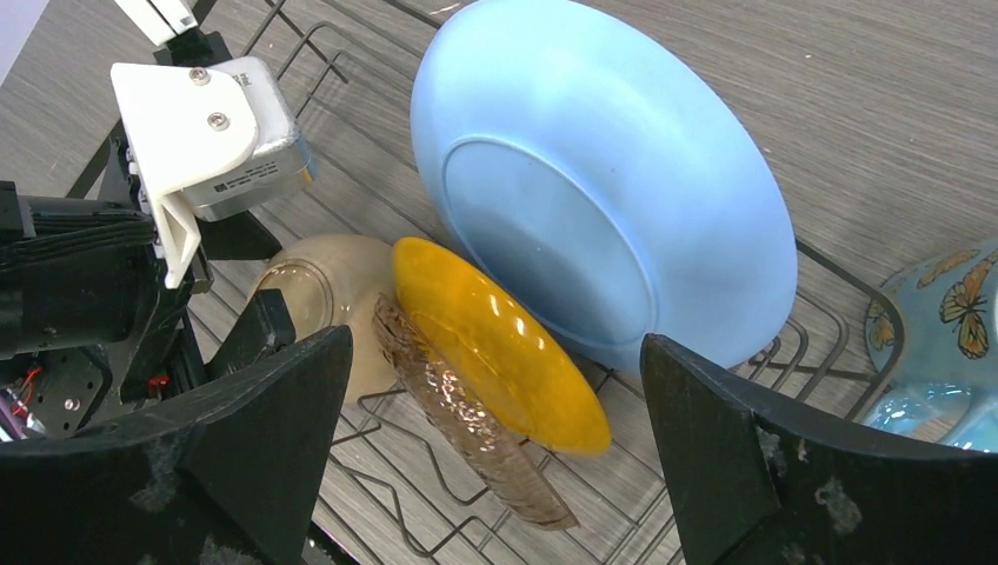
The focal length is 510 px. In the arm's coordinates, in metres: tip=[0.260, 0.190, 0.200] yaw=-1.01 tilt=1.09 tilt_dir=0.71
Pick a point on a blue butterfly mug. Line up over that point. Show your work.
Blue butterfly mug: pixel (944, 291)
Spot straight below the gripper: (535, 353)
Offset right in the image ≈ 0.163 m
Offset up in the image ≈ 0.026 m
Image right, in the arm's axes = (cos(yaw), sin(yaw)) = (cos(-1.01), sin(-1.01)) = (0.532, -0.847)
Image up, in the arm's axes = (-sin(yaw), cos(yaw)) = (0.847, 0.532)
Move = offset right × image right + offset up × image up = 0.163 × (0.532, -0.847) + 0.026 × (0.847, 0.532) = (0.109, -0.124) m
Target = tip + move = (0.260, 0.190) + (0.109, -0.124) = (0.369, 0.066) m
Distance to move = √(0.109² + (-0.124)²) = 0.165 m
Lined up before moving (within 0.02 m)? 0.165 ≥ 0.02, so no
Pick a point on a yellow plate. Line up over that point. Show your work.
Yellow plate: pixel (518, 370)
Spot straight below the gripper: (535, 353)
Offset right in the image ≈ -0.009 m
Offset up in the image ≈ -0.006 m
Image right, in the arm's axes = (cos(yaw), sin(yaw)) = (cos(-1.01), sin(-1.01)) = (0.532, -0.847)
Image up, in the arm's axes = (-sin(yaw), cos(yaw)) = (0.847, 0.532)
Move = offset right × image right + offset up × image up = -0.009 × (0.532, -0.847) + (-0.006) × (0.847, 0.532) = (-0.010, 0.004) m
Target = tip + move = (0.260, 0.190) + (-0.010, 0.004) = (0.250, 0.194) m
Distance to move = √((-0.010)² + 0.004²) = 0.011 m
Lined up before moving (within 0.02 m)? 0.011 < 0.02, so yes
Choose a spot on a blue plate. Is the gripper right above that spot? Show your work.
Blue plate: pixel (593, 171)
Spot straight below the gripper: (535, 353)
Offset right in the image ≈ 0.029 m
Offset up in the image ≈ 0.057 m
Image right, in the arm's axes = (cos(yaw), sin(yaw)) = (cos(-1.01), sin(-1.01)) = (0.532, -0.847)
Image up, in the arm's axes = (-sin(yaw), cos(yaw)) = (0.847, 0.532)
Move = offset right × image right + offset up × image up = 0.029 × (0.532, -0.847) + 0.057 × (0.847, 0.532) = (0.064, 0.006) m
Target = tip + move = (0.260, 0.190) + (0.064, 0.006) = (0.324, 0.196) m
Distance to move = √(0.064² + 0.006²) = 0.064 m
Lined up (within 0.02 m)? 0.064 ≥ 0.02, so no
